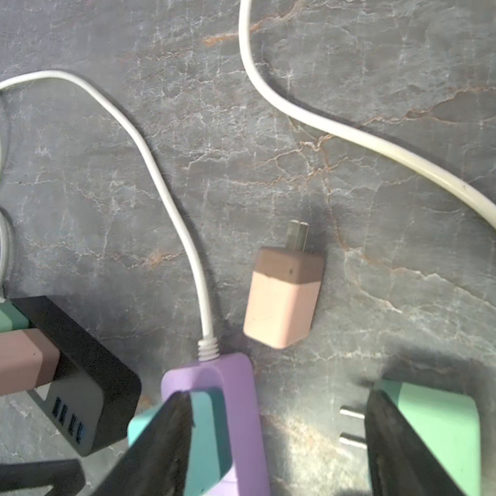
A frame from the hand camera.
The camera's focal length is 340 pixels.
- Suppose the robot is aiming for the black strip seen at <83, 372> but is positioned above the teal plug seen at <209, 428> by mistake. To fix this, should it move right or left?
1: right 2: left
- 2
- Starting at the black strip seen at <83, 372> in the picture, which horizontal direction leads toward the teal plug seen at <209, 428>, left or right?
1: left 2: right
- 2
